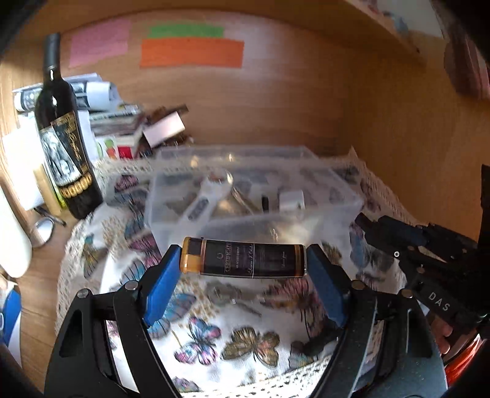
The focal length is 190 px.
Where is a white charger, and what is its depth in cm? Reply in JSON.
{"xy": [291, 199], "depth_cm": 26.5}
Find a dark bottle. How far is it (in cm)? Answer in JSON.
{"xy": [245, 259], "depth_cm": 10.8}
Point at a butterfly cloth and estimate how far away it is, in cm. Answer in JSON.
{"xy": [214, 331], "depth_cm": 14.4}
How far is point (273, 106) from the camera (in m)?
0.398
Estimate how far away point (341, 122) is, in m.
0.463
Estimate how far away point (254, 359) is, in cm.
12.4
